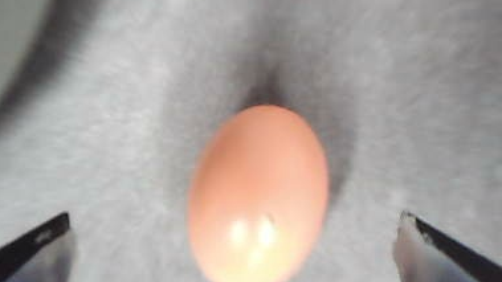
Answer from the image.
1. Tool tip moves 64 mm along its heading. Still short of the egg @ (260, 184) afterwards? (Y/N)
N
